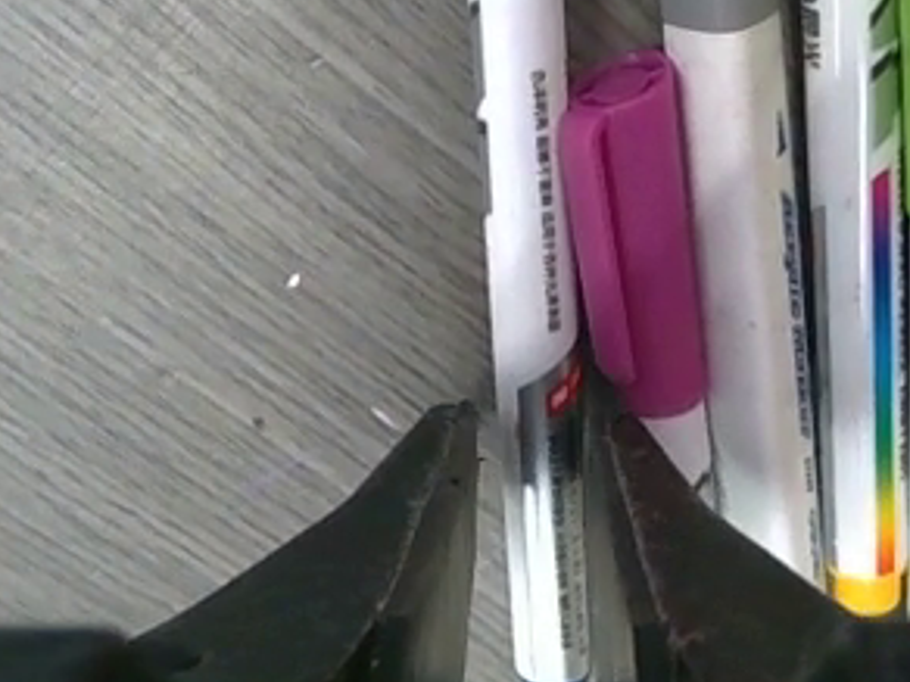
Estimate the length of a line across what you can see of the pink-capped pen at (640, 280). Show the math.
Actual size ~ 1.3 cm
Edges: (584, 286), (695, 275)
Apparent size = sqrt((695 - 584)**2 + (286 - 275)**2) = 112 px
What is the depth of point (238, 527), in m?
0.16
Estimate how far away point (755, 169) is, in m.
0.13
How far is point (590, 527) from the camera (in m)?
0.14
